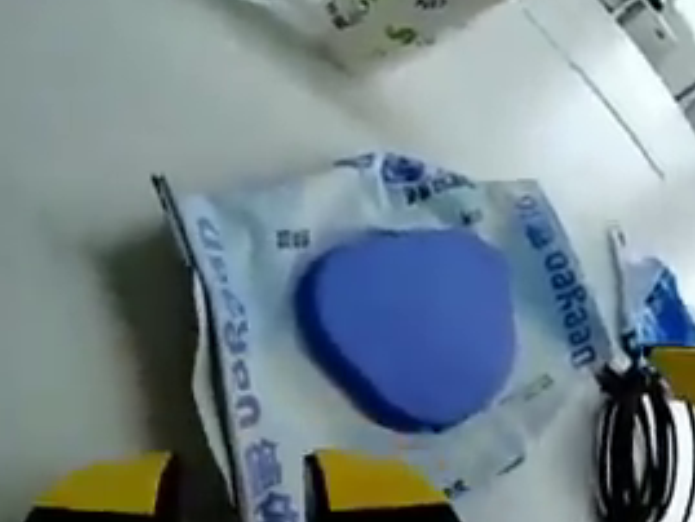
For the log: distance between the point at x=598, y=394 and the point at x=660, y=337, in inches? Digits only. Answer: 5.1
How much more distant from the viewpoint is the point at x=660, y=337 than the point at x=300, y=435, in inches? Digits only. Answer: 8.6
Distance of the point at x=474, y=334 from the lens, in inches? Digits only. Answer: 8.2
